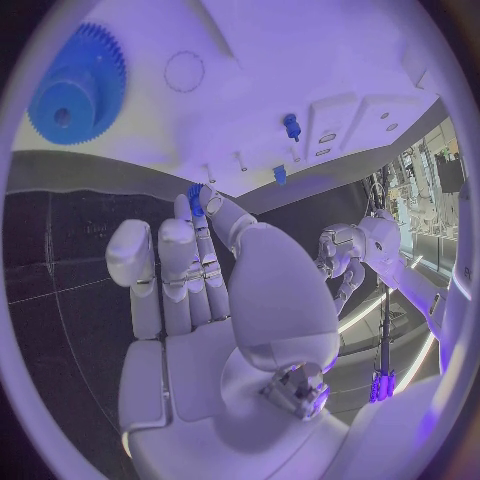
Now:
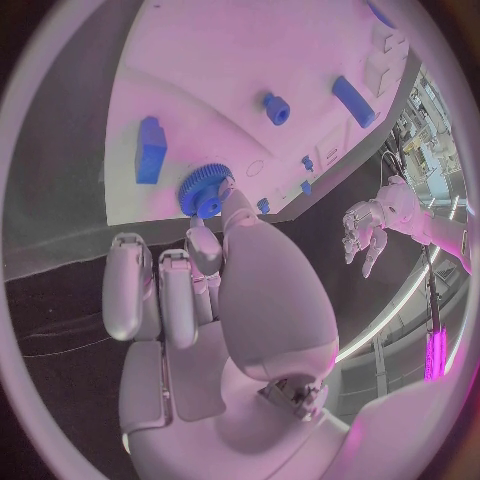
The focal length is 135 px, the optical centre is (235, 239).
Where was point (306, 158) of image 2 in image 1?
[292, 117]
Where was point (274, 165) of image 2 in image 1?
[232, 91]
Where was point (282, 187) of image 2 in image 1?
[246, 155]
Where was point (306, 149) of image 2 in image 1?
[296, 99]
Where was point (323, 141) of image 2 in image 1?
[325, 104]
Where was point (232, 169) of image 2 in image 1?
[133, 55]
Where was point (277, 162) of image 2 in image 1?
[239, 88]
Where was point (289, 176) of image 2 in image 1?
[259, 139]
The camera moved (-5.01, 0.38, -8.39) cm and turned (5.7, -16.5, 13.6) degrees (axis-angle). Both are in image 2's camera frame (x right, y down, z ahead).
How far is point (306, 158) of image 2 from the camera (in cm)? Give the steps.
Match in image 1: (292, 117)
Lens distortion: too large to triangulate
Depth ≈ 17.9 cm
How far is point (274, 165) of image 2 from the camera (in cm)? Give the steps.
Match in image 1: (232, 91)
Lens distortion: too large to triangulate
Depth ≈ 16.4 cm
